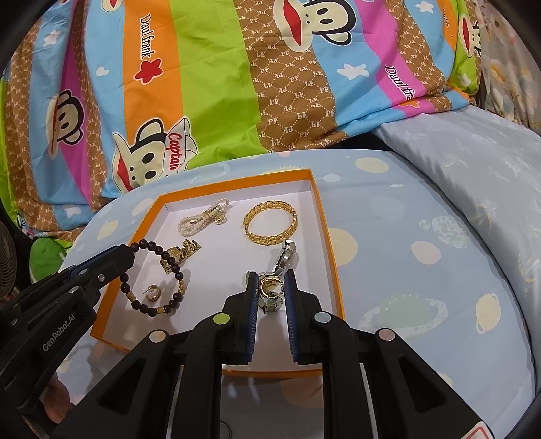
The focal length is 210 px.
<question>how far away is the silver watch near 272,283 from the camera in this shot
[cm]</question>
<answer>15.6 cm</answer>
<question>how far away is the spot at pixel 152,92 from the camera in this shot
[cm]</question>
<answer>31.8 cm</answer>
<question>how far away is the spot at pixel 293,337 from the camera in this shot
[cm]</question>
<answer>7.1 cm</answer>
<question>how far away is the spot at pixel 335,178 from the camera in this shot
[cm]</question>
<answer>26.5 cm</answer>
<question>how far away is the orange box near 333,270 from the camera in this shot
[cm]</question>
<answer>13.7 cm</answer>
